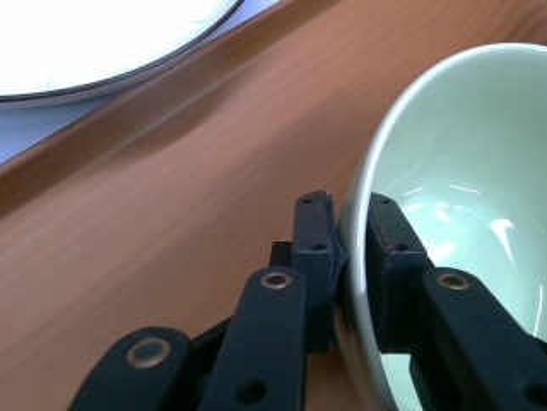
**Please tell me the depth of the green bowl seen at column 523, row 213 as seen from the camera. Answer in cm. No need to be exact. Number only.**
13

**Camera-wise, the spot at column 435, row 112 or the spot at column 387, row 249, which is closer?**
spot at column 387, row 249

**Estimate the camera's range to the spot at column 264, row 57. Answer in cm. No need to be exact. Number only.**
15

